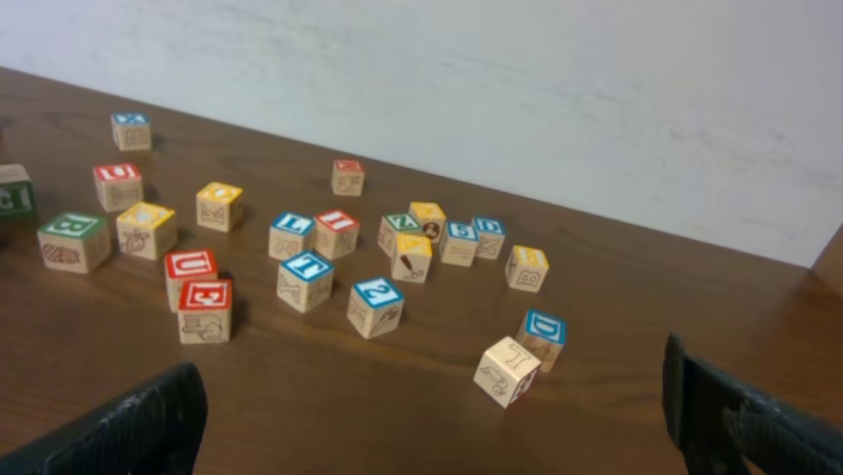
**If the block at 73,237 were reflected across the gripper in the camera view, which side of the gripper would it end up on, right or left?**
Right

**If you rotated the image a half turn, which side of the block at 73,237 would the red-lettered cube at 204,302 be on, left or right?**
Left

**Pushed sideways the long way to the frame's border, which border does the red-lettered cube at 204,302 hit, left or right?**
Right

